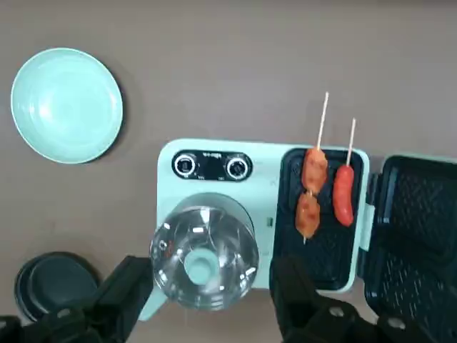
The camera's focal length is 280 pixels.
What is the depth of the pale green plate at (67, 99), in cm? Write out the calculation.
Real size: about 20.1 cm
Edge pixels: (66, 48), (66, 163)
Apparent size = 163 - 48 = 115 px
Distance from the camera = focal length * real size / apparent size = 280 * 20.1 / 115 = 48.9 cm
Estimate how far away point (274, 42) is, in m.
0.483
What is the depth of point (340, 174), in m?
0.445
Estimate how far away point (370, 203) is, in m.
0.455
